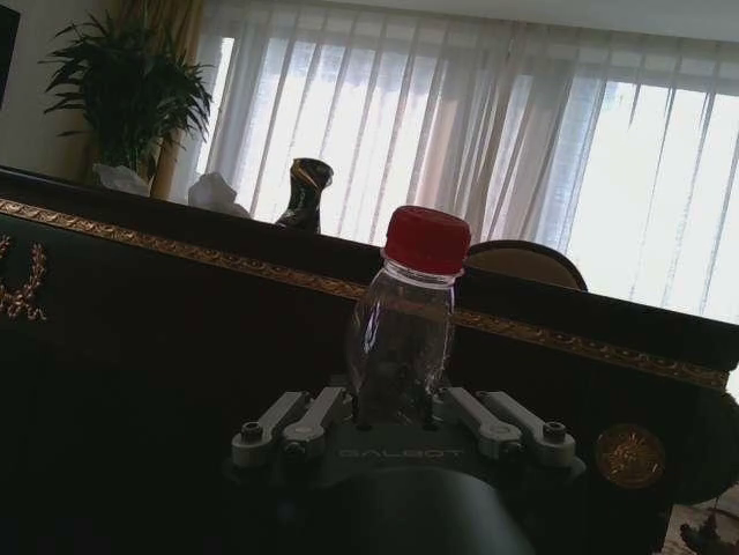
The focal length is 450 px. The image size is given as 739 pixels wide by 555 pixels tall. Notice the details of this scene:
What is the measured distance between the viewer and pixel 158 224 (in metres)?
0.375

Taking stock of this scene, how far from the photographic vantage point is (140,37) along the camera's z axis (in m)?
2.049

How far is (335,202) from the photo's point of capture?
270.4cm

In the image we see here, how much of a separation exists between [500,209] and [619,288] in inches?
29.34

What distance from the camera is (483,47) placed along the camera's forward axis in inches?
101.14

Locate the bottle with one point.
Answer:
[404, 335]

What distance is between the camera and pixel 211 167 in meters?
2.849

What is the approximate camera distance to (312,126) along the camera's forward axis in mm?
2753

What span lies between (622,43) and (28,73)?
3.257 m

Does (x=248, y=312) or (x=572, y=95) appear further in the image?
(x=572, y=95)

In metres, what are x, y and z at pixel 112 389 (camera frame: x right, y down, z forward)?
(-0.223, 0.095, 0.393)

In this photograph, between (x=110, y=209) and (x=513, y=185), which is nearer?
(x=110, y=209)

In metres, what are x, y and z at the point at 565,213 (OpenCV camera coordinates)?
(1.088, -0.369, 2.465)

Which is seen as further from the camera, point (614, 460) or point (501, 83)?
point (501, 83)

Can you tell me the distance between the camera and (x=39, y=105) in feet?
8.345

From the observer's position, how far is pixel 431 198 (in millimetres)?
2584

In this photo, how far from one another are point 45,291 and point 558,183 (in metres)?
2.534

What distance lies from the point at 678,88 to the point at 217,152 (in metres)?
2.657
